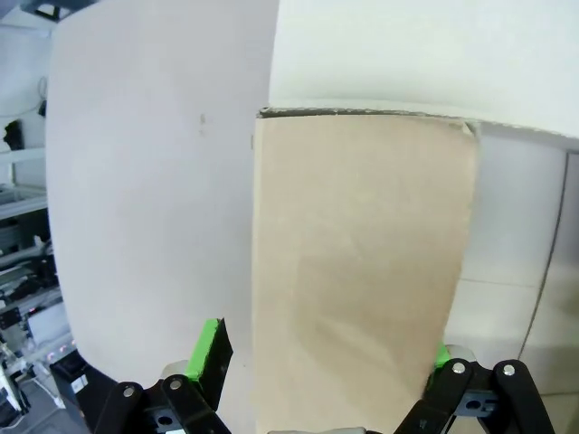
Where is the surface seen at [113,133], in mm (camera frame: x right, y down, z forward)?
(-210, -106, 345)

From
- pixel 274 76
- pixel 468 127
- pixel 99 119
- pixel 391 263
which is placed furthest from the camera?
pixel 99 119

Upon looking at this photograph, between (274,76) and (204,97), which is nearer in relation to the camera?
(274,76)

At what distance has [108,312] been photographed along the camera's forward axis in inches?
16.77

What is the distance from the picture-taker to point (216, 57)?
0.281 metres

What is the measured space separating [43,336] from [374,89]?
2095 millimetres

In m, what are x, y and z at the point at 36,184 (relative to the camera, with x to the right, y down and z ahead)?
(-1.698, -0.249, 1.740)

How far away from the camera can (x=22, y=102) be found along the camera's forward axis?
5.424 feet

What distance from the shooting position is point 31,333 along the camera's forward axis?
1.382 metres

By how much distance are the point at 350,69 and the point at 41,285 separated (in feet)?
6.411

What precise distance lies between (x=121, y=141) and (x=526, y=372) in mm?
406

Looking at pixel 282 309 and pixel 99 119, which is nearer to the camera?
pixel 282 309

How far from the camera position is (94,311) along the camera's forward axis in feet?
1.444

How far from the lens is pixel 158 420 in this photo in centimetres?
8.8

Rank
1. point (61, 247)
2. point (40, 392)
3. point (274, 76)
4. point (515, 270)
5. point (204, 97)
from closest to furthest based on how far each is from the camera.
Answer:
point (274, 76) < point (515, 270) < point (204, 97) < point (61, 247) < point (40, 392)

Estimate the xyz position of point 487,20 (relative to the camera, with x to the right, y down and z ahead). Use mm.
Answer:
(108, -110, 132)

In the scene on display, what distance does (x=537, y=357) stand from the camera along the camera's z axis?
9.27 inches

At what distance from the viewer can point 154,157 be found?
13.00 inches

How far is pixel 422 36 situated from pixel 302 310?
162mm

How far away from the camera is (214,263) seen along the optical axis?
33.3 cm

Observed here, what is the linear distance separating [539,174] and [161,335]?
453 mm

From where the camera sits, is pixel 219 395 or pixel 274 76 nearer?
pixel 219 395

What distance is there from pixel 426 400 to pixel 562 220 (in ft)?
0.773
